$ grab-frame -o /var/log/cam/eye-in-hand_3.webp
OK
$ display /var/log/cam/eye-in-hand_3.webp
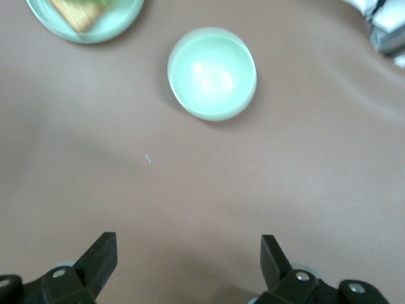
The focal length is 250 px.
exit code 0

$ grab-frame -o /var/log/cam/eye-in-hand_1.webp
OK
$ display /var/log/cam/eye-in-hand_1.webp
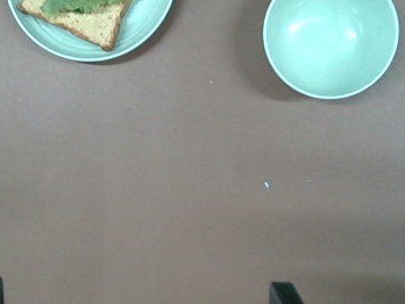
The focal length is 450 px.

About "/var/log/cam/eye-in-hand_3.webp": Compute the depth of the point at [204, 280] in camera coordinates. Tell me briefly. 44.4cm or so.
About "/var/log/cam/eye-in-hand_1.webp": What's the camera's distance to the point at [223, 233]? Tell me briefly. Roughly 53.8cm from the viewpoint.
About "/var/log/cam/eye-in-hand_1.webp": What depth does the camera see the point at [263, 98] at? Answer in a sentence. I'd say 52.4cm.
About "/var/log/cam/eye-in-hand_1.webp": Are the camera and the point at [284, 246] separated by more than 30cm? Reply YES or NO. YES.
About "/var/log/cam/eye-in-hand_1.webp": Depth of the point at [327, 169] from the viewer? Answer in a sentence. The depth is 53.1cm.
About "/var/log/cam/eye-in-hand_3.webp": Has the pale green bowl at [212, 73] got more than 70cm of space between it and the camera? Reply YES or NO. NO.
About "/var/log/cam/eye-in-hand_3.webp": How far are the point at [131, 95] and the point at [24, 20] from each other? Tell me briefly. roughly 22.2cm
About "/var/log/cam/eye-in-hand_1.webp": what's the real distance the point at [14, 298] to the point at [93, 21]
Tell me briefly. Estimated: 35.0cm.
